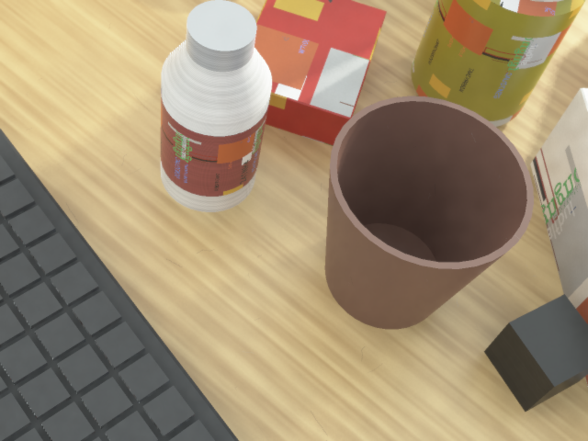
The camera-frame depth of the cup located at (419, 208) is 42.4 centimeters.
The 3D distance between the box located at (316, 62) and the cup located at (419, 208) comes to 10.4 centimeters.
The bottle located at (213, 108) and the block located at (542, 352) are 18.6 centimeters apart.
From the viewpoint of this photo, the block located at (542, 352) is 37.6 centimeters away.
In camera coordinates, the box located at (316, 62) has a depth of 46.0 centimeters.
